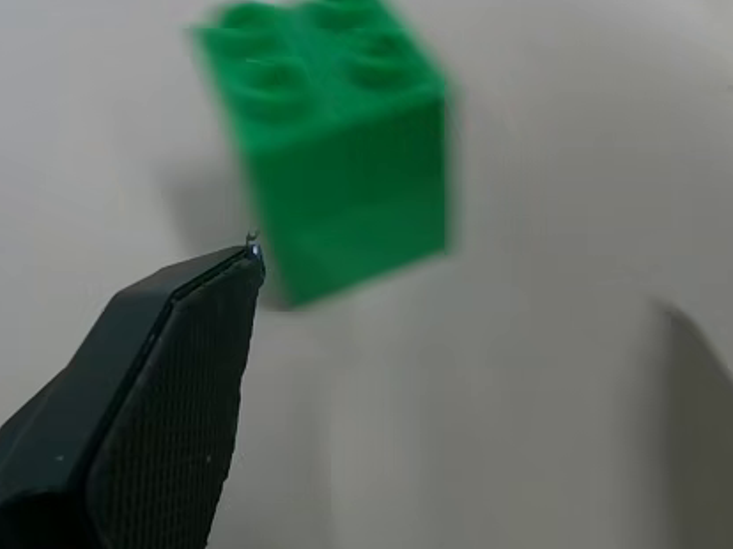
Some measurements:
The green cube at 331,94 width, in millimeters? 30 millimeters
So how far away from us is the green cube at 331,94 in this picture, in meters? 0.100 meters
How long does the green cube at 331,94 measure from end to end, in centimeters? 4.6 centimeters
